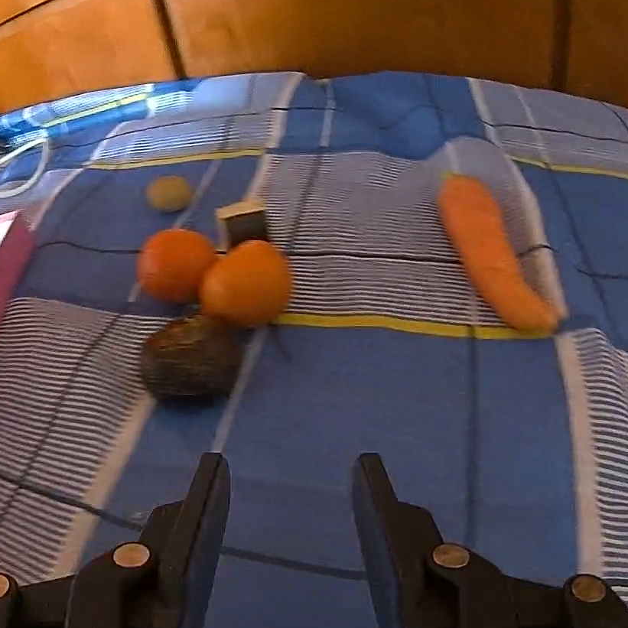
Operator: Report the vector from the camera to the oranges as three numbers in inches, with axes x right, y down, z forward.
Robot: (-1.3, -1.1, 8.0)
